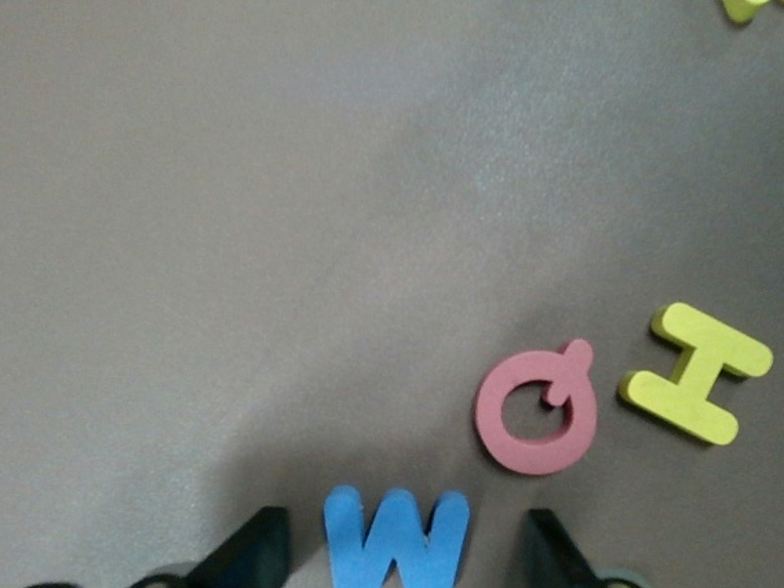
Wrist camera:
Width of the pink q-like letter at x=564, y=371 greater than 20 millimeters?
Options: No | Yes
Yes
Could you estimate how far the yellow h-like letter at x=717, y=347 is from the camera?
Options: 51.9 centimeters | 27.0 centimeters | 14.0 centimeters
14.0 centimeters
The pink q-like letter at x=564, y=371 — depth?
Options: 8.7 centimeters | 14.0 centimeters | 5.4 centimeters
14.0 centimeters
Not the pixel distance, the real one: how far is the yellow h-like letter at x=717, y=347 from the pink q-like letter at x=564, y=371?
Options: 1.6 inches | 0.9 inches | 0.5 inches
1.6 inches
